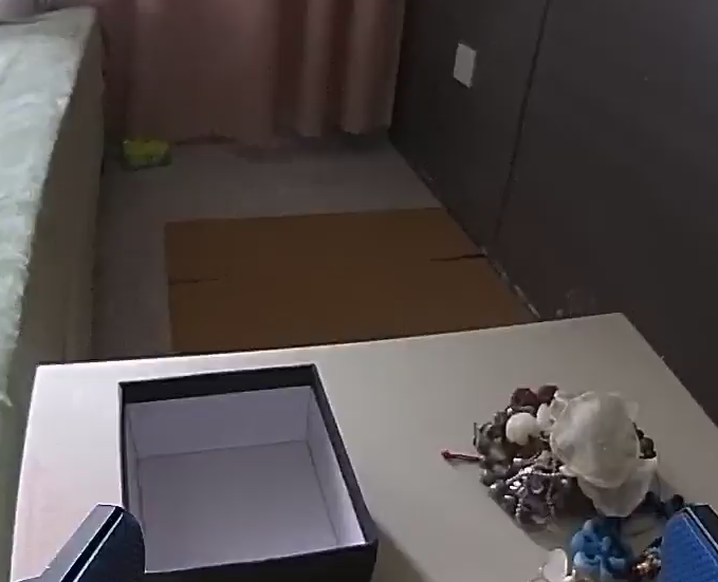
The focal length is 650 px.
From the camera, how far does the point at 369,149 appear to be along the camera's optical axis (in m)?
1.693

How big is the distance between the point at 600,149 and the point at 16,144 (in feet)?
2.840

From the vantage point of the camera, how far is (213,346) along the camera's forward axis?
3.445ft

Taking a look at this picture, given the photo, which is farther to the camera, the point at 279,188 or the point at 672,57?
the point at 279,188

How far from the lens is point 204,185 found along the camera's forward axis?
59.18 inches

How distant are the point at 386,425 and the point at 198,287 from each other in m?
0.881

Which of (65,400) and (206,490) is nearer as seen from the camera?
(206,490)

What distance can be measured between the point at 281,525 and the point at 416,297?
0.889 metres

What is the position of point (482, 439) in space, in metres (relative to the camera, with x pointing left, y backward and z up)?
(-0.065, -0.333, -0.078)

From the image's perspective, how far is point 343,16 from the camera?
1566 mm

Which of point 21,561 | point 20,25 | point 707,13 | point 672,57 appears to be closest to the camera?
point 21,561

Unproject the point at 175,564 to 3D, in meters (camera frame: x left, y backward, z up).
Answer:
(0.088, -0.279, -0.127)

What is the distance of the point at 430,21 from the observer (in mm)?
1591

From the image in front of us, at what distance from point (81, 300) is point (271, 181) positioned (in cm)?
86.4

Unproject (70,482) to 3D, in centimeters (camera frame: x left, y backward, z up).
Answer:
(15.6, -31.4, -10.0)

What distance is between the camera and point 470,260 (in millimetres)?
1277

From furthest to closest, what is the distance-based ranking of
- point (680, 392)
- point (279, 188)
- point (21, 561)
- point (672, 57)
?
point (279, 188), point (672, 57), point (680, 392), point (21, 561)

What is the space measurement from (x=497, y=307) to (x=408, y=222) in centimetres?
32.9

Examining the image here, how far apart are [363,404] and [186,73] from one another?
1414 mm

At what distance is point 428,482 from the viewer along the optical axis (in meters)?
0.327

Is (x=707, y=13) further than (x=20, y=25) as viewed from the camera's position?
No

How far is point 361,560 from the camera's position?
23.9cm

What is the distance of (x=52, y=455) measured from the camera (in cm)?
32.6
